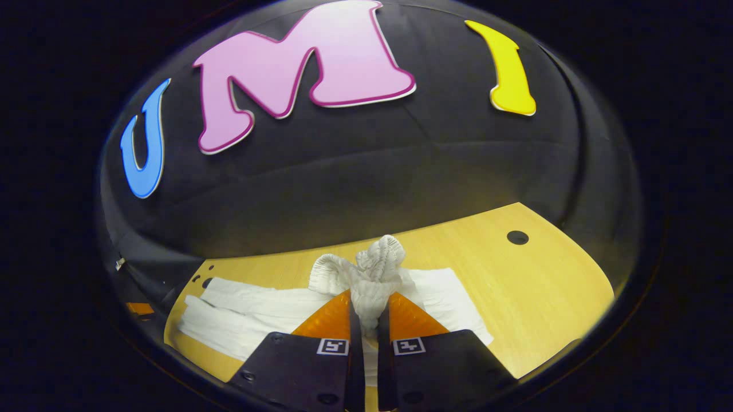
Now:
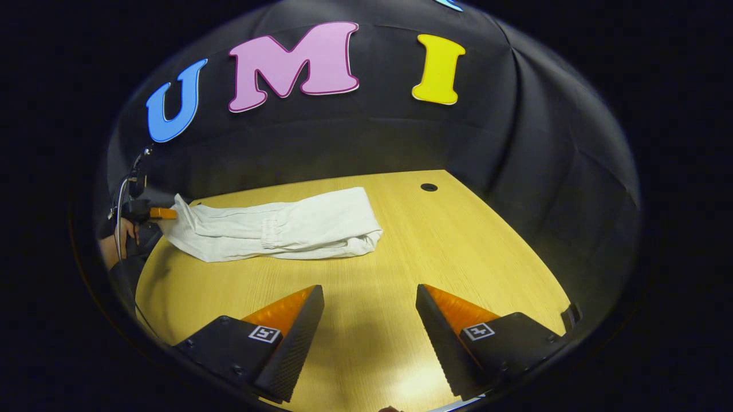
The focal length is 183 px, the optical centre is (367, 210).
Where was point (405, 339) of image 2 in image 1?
out of view
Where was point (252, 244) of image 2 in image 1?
hidden
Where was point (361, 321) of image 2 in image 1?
out of view
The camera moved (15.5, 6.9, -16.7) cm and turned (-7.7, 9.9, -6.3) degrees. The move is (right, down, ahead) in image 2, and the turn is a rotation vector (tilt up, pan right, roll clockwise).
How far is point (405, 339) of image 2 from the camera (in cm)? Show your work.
Same point in image 1: out of view, so can't triangulate
Depth ≈ 20.1 cm
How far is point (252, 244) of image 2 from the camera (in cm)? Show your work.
Same point in image 1: hidden, so can't triangulate
Depth ≈ 35.0 cm
